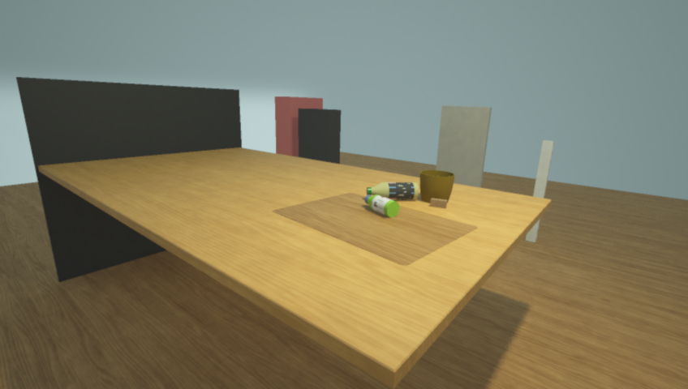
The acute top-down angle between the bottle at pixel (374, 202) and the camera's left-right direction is 57°.
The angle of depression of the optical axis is 15°.
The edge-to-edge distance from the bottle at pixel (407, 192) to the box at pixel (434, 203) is 5.2 cm.
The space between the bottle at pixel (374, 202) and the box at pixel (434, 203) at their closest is 16.4 cm.
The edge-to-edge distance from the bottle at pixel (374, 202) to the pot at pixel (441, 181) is 18.0 cm.
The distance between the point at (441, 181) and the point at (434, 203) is 7.6 cm.
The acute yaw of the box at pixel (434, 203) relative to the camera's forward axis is 65°.
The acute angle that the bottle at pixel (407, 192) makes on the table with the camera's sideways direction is 7°.
